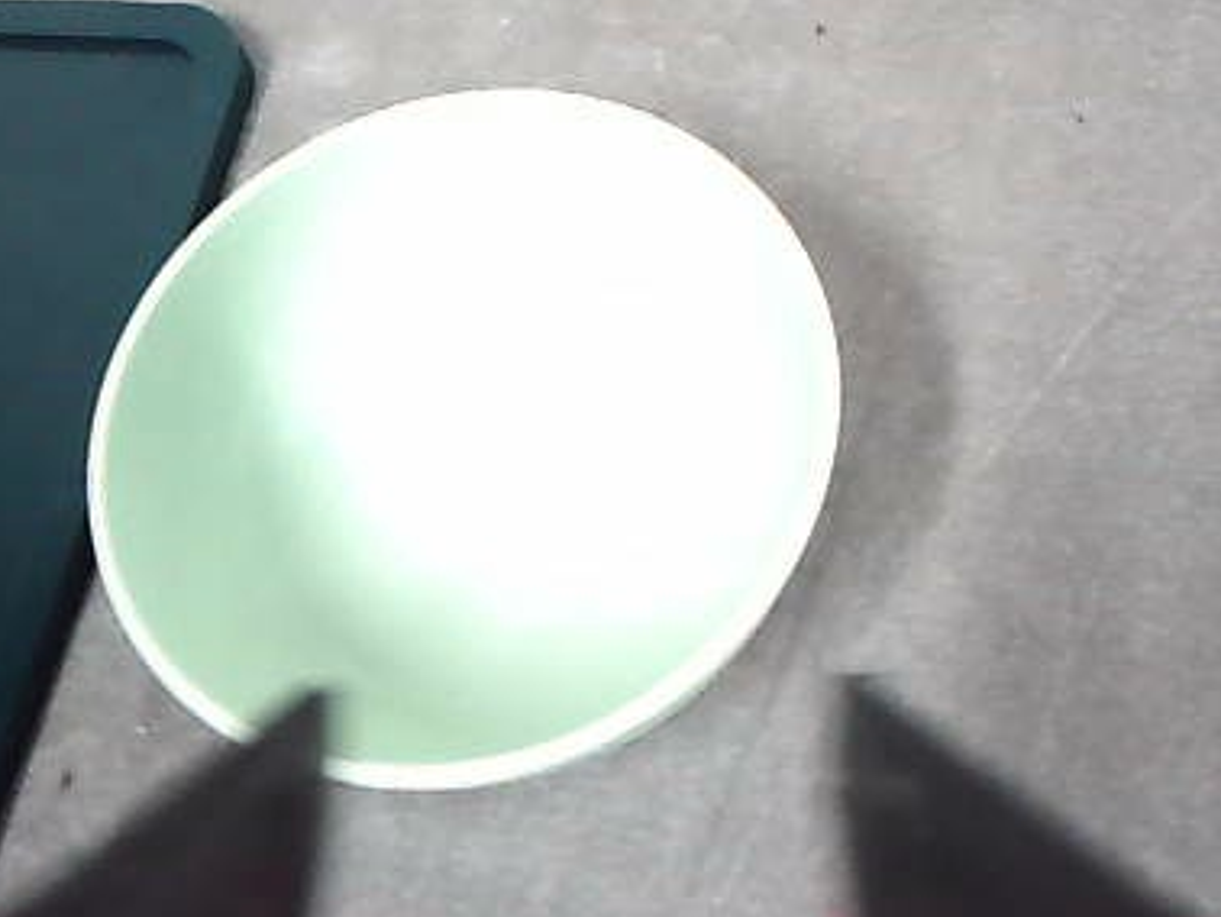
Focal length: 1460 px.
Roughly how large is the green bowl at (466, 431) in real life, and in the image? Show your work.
Actual span: about 13.5 cm
Opposite edges: (92, 439), (834, 439)
Span in pixels = 834 - 92 = 742 px
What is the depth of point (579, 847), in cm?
27.3
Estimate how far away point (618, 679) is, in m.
0.272
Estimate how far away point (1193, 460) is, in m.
0.285
